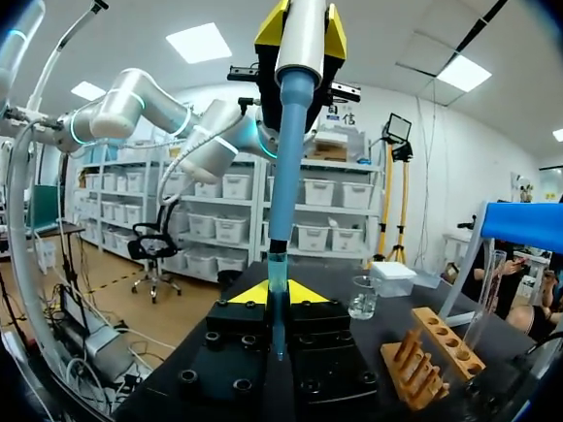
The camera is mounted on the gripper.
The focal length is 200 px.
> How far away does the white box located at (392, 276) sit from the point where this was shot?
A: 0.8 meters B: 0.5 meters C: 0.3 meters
B: 0.5 meters
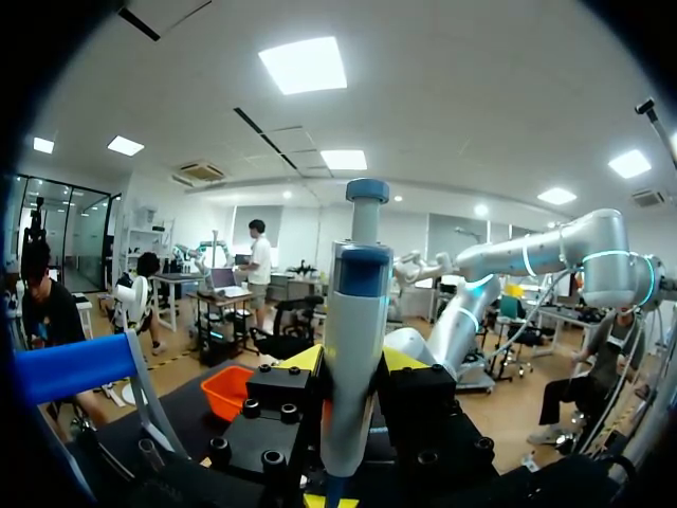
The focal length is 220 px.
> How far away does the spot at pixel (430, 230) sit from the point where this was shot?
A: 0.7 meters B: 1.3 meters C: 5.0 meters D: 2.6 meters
C: 5.0 meters
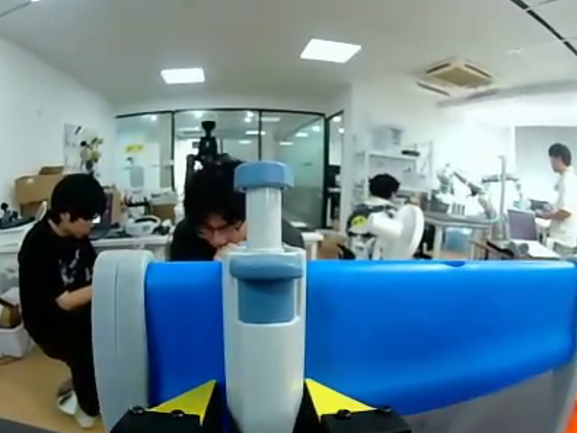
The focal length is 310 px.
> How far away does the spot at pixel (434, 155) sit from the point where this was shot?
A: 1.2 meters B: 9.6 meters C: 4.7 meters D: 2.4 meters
C: 4.7 meters
